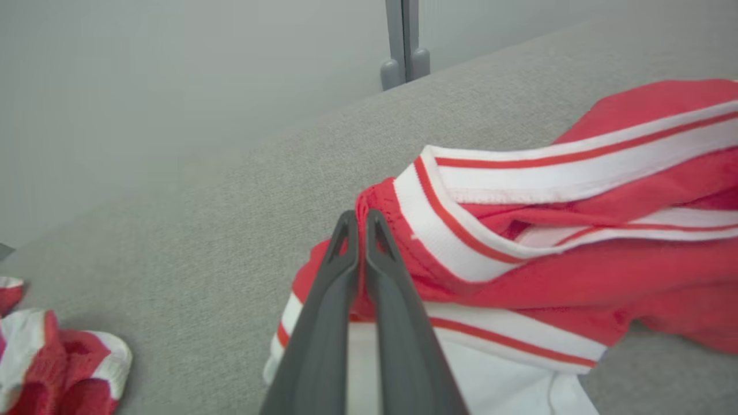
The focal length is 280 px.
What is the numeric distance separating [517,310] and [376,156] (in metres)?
0.163

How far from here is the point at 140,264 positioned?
8.91 inches

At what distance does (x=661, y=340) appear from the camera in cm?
13.3

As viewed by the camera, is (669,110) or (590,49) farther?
(590,49)

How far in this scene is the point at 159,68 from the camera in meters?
0.441

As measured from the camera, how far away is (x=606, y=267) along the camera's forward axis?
0.356 ft

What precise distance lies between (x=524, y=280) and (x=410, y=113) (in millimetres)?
205

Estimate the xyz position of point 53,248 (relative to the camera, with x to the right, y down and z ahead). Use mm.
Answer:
(-323, 49, 272)

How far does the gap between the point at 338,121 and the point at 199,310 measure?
21.2 centimetres

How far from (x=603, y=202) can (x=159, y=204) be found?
1.116 feet

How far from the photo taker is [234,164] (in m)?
0.287

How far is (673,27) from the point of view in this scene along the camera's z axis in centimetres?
28.7

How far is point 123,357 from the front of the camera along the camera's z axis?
168 mm

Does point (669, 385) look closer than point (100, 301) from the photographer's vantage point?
Yes

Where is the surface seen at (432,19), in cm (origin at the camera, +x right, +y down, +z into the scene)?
(12.2, -34.5, 53.2)

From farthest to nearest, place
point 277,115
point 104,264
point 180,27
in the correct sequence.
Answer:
point 277,115 > point 180,27 > point 104,264

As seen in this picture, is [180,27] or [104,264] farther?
[180,27]

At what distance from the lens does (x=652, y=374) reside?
5.00 inches

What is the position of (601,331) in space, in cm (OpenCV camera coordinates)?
(9.9, 5.6, 11.7)

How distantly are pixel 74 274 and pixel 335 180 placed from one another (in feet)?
0.819

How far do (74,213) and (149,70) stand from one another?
1.292 ft

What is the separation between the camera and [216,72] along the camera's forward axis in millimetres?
475

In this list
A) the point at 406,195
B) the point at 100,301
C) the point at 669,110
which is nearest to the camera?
the point at 406,195
